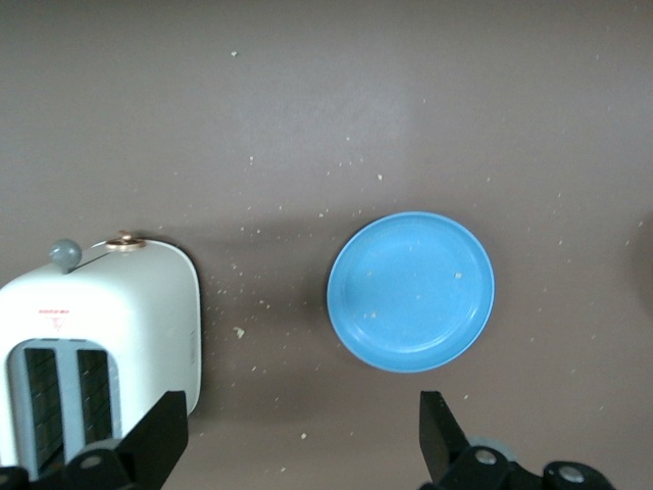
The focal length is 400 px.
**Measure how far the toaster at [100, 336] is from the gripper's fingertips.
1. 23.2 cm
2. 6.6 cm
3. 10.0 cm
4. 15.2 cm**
1

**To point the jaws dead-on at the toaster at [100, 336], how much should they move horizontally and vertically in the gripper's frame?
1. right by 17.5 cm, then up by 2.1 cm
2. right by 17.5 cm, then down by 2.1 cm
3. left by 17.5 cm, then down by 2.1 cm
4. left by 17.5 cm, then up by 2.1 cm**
3

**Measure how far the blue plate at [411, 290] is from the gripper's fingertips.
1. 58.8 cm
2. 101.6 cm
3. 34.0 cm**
3

